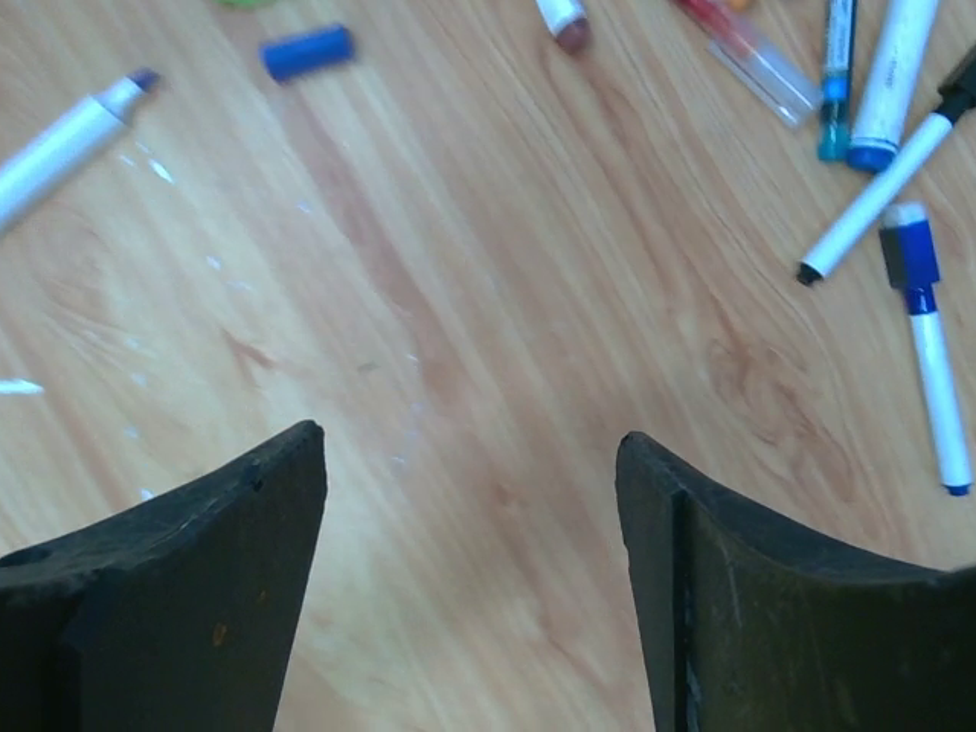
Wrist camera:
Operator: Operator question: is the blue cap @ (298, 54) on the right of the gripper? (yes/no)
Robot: No
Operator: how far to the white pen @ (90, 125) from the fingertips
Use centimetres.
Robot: Approximately 19 cm
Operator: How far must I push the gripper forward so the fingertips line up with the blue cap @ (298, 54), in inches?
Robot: Approximately 6 in
